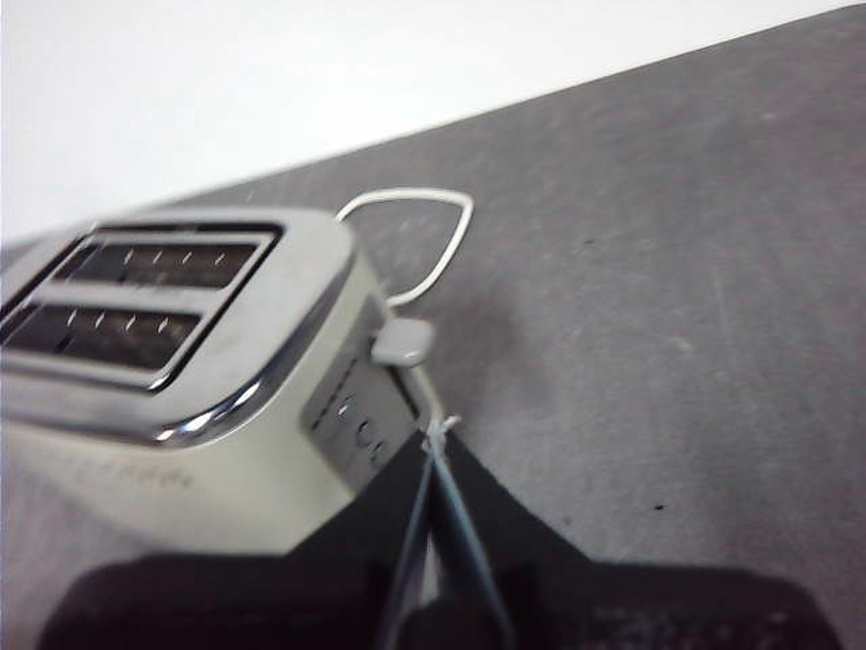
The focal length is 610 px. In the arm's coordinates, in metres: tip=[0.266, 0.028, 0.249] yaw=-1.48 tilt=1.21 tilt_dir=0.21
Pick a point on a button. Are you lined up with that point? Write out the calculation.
Button: pixel (363, 435)
Spot straight below the gripper: below the image
Offset right in the image ≈ -0.079 m
Offset up in the image ≈ 0.110 m
Image right, in the arm's axes = (cos(yaw), sin(yaw)) = (cos(-1.48), sin(-1.48)) = (0.091, -0.996)
Image up, in the arm's axes = (-sin(yaw), cos(yaw)) = (0.996, 0.091)
Move = offset right × image right + offset up × image up = -0.079 × (0.091, -0.996) + 0.110 × (0.996, 0.091) = (0.102, 0.089) m
New position = tip + move = (0.266, 0.028) + (0.102, 0.089) = (0.368, 0.117) m
Length of the move = √(0.102² + 0.089²) = 0.135 m
Lined up (within 0.02 m)? 0.135 ≥ 0.02, so no
